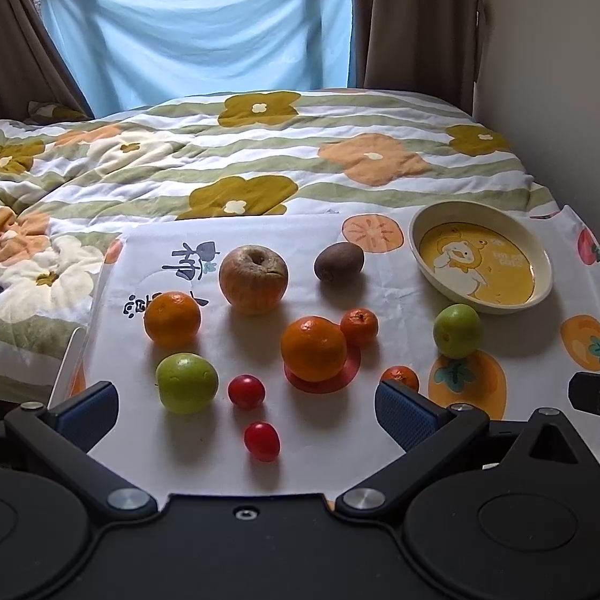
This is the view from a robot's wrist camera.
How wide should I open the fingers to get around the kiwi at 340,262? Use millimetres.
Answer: Roughly 58 millimetres.
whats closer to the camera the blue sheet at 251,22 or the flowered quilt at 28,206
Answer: The flowered quilt is closer.
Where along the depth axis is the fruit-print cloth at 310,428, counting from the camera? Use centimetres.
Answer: Close to 34.3 centimetres.
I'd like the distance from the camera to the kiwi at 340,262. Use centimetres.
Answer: Looks like 43.9 centimetres.
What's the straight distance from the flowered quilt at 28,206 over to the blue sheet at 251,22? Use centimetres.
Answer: Just about 117.0 centimetres.
